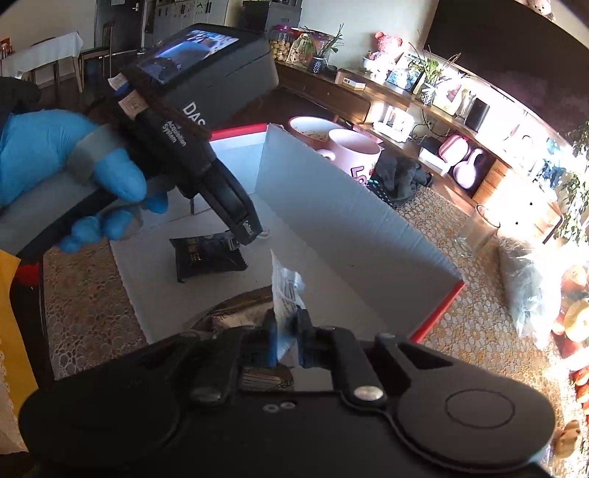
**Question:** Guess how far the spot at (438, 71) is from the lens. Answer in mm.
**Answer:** The camera is 1291 millimetres from the spot at (438, 71).

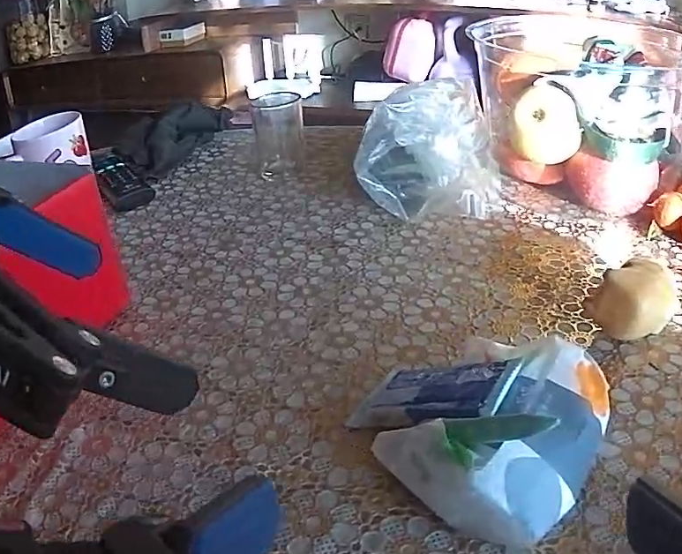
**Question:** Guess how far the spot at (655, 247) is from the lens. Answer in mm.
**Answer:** The camera is 495 millimetres from the spot at (655, 247).

